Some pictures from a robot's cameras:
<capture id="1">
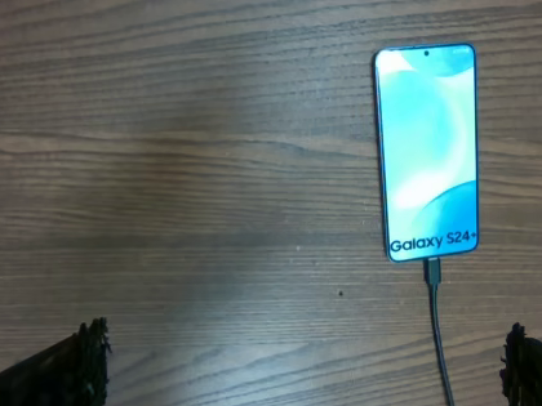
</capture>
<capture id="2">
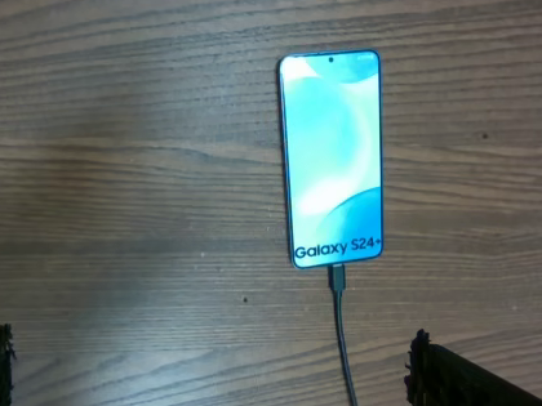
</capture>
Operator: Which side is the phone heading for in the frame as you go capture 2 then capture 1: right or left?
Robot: Right
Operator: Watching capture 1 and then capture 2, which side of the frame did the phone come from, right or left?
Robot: Right
